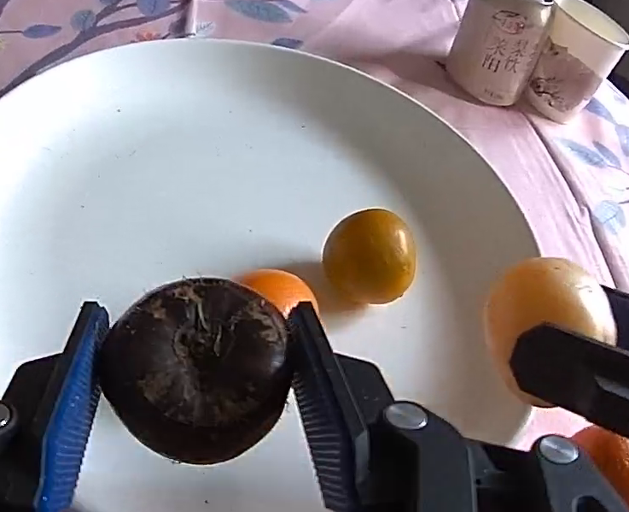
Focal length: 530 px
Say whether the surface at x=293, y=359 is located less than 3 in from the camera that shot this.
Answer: No.
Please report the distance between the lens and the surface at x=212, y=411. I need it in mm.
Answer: 99 mm.
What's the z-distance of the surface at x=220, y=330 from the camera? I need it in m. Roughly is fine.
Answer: 0.11 m.
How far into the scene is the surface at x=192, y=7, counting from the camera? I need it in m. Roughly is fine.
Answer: 0.34 m.
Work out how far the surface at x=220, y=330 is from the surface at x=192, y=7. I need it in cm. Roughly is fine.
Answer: 31 cm.
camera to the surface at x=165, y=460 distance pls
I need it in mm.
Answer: 151 mm.
